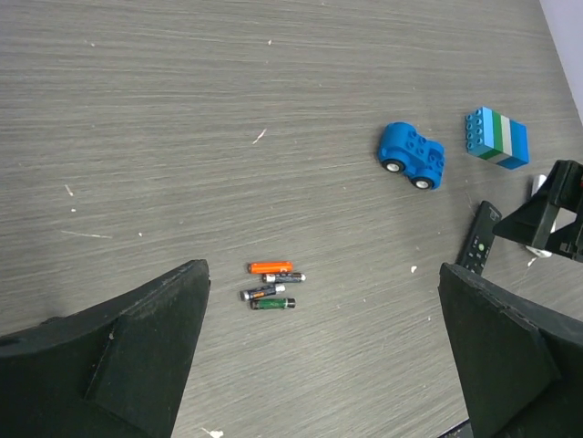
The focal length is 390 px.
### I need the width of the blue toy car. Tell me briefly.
2.0 inches wide.

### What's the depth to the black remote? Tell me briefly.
Roughly 20.6 inches.

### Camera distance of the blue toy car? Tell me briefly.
Roughly 19.0 inches from the viewpoint.

